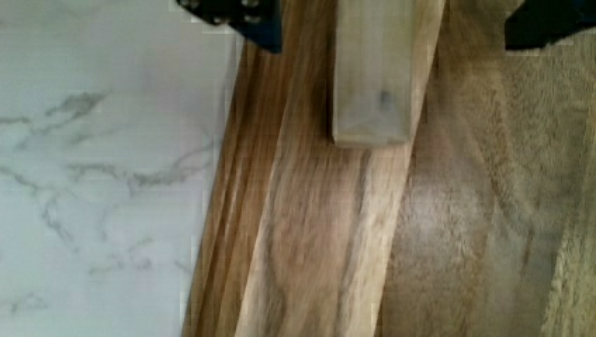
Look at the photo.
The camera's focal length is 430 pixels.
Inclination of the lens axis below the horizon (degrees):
83
